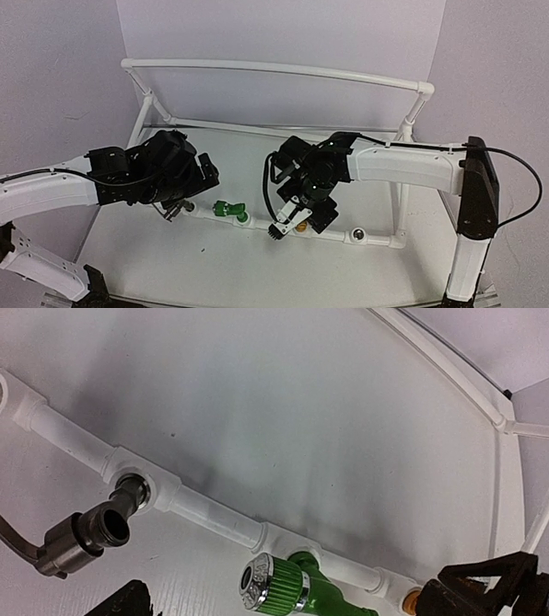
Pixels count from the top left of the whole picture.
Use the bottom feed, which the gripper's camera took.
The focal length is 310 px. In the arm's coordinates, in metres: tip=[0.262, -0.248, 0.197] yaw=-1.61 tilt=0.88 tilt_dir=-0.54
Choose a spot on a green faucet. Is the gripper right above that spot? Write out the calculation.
Green faucet: at (299, 592)
Spot straight below the gripper: (177, 555)
Error right in the picture ≈ 0.050 m
Error up in the picture ≈ -0.013 m
Picture right, in the arm's axes = (cos(yaw), sin(yaw)) = (cos(-1.61), sin(-1.61)) = (-0.039, -0.999)
Picture up, in the arm's axes = (-sin(yaw), cos(yaw)) = (0.999, -0.039)
Move = error right × picture right + error up × picture up = 0.050 × (-0.039, -0.999) + (-0.013) × (0.999, -0.039) = (-0.015, -0.049) m
Goal = tip + move = (0.262, -0.248) + (-0.015, -0.049) = (0.247, -0.297) m
Length of the move = √((-0.015)² + (-0.049)²) = 0.051 m
Lined up (within 0.02 m)? 0.051 ≥ 0.02, so no
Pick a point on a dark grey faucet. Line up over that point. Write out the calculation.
Dark grey faucet: at (88, 537)
Spot straight below the gripper: (177, 555)
Error right in the picture ≈ -0.070 m
Error up in the picture ≈ 0.014 m
Picture right, in the arm's axes = (cos(yaw), sin(yaw)) = (cos(-1.61), sin(-1.61)) = (-0.039, -0.999)
Picture up, in the arm's axes = (-sin(yaw), cos(yaw)) = (0.999, -0.039)
Move = error right × picture right + error up × picture up = -0.070 × (-0.039, -0.999) + 0.014 × (0.999, -0.039) = (0.017, 0.069) m
Goal = tip + move = (0.262, -0.248) + (0.017, 0.069) = (0.279, -0.179) m
Length of the move = √(0.017² + 0.069²) = 0.071 m
Lined up before moving (within 0.02 m)? 0.071 ≥ 0.02, so no
